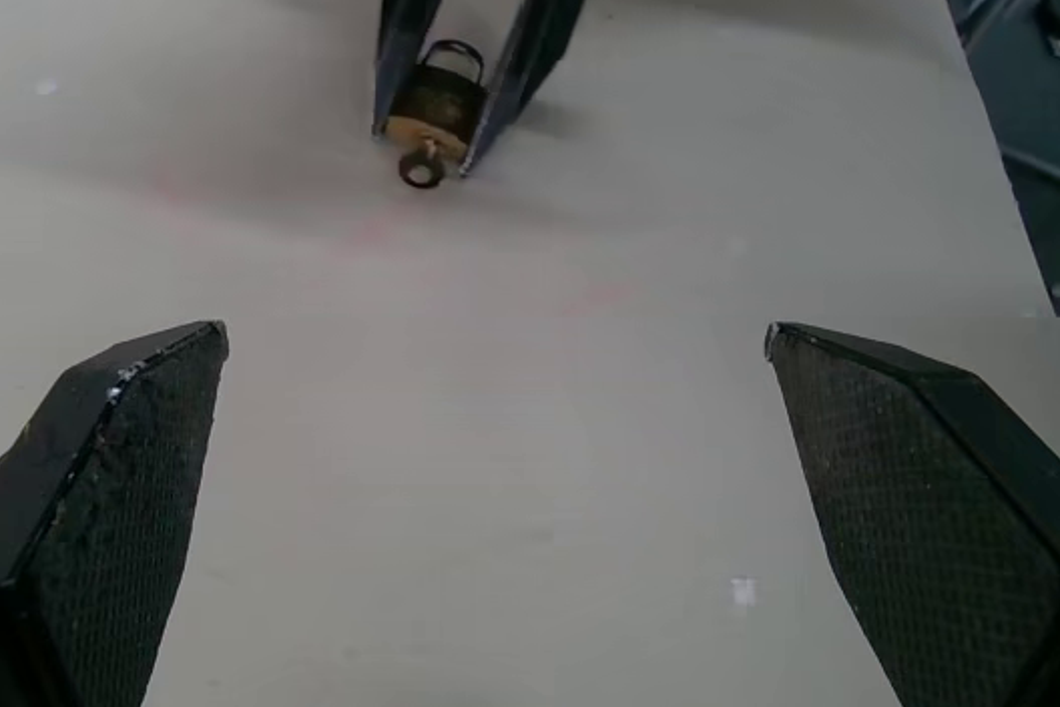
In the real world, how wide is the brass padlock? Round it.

I'd estimate 2 centimeters.

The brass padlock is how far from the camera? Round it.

I'd say 20 centimeters.

